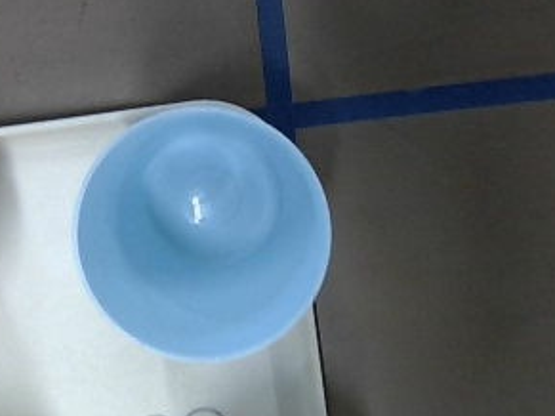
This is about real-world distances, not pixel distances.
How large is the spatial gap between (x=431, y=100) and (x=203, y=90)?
0.088 m

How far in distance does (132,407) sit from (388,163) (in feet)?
0.463

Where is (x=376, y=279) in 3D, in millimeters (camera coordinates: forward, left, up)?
(353, -39, -28)

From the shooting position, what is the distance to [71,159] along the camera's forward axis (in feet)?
1.109

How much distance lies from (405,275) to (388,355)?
3.4cm

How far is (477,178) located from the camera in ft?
1.142

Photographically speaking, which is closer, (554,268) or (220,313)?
(220,313)

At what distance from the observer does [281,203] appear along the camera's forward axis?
0.328m

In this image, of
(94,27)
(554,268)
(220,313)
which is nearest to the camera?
(220,313)

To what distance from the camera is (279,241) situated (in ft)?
1.068

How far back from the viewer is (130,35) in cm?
33.3

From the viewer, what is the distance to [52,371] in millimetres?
352

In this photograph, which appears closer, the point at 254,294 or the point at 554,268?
the point at 254,294

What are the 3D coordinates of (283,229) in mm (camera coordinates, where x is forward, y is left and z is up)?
(325, -2, -8)

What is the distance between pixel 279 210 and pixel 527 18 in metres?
0.120

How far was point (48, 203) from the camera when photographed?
1.117 feet

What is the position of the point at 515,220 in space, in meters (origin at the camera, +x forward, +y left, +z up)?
(0.352, -0.094, -0.005)

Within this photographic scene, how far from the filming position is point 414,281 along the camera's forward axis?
0.354m

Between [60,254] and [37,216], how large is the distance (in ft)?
0.057

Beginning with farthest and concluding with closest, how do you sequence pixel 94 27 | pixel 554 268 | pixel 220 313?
pixel 554 268 > pixel 94 27 > pixel 220 313

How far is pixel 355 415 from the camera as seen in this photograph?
362mm

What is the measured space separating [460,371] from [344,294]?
5.7cm

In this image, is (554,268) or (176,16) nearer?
(176,16)
